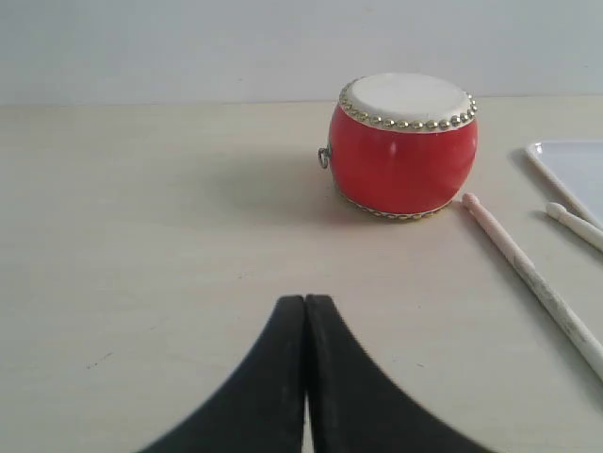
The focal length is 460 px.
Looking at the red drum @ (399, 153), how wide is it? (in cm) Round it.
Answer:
13
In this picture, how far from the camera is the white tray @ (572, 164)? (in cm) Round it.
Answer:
53
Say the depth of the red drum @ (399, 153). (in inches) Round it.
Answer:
15
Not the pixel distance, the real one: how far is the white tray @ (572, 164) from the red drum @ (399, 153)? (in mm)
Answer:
265
